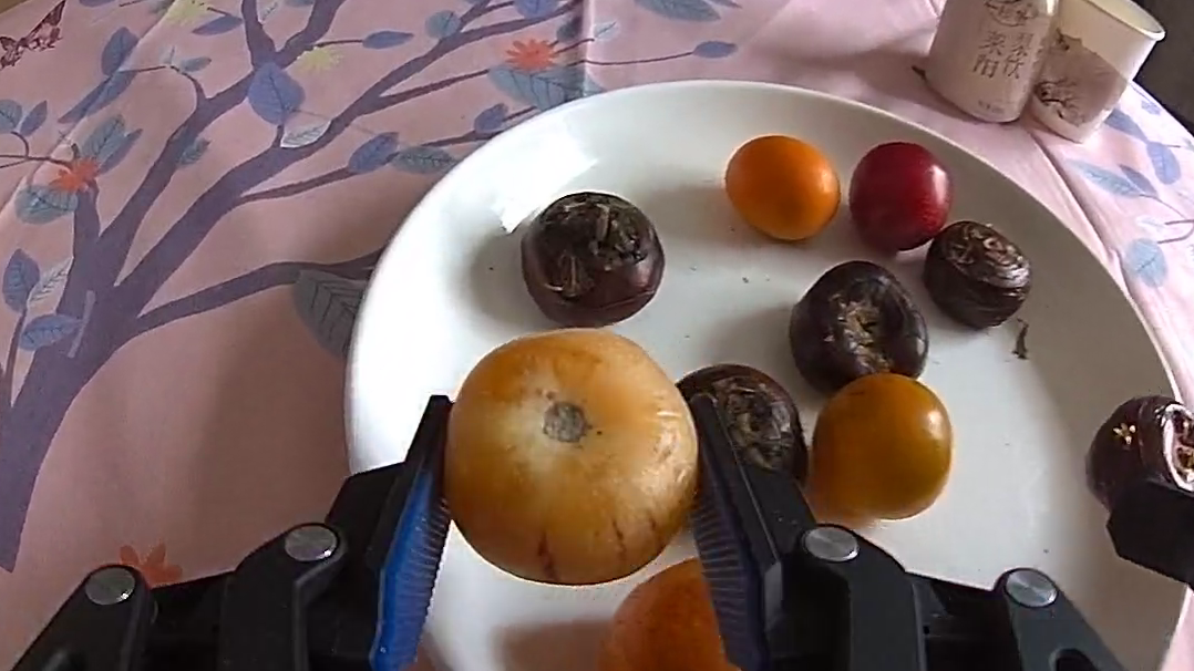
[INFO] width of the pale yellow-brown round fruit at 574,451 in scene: 0.04 m
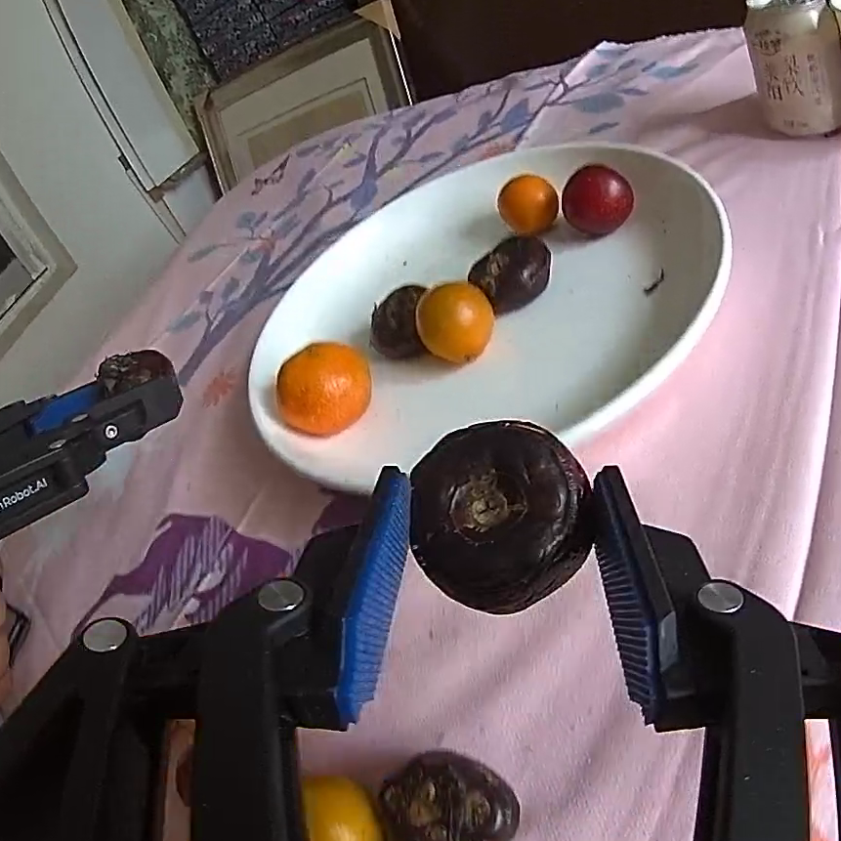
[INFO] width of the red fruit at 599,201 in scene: 0.04 m
